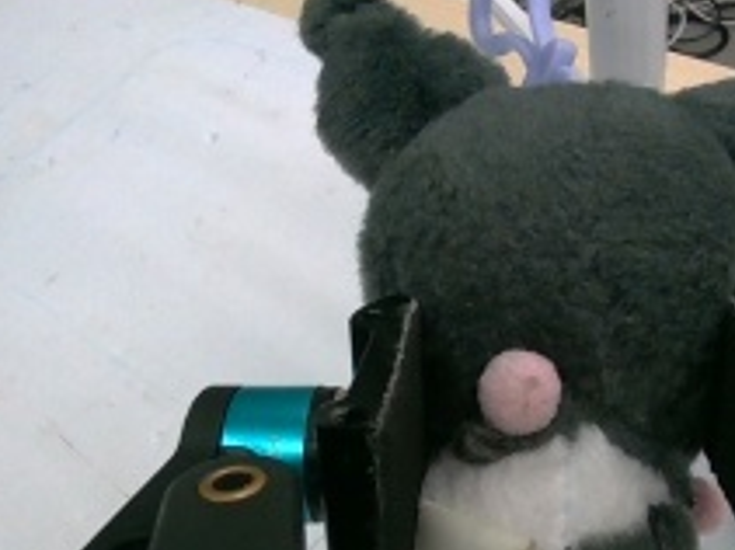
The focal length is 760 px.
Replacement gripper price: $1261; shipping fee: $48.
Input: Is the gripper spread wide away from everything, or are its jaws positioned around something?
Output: Its jaws are positioned around something.
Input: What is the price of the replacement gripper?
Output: $1261
Input: what depth is the grey-and-white plush toy near <573, 325> at
Output: 7.6 centimetres.
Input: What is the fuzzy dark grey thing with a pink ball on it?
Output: It is a plush toy.
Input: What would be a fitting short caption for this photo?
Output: Robot gripper at a dark plush toy
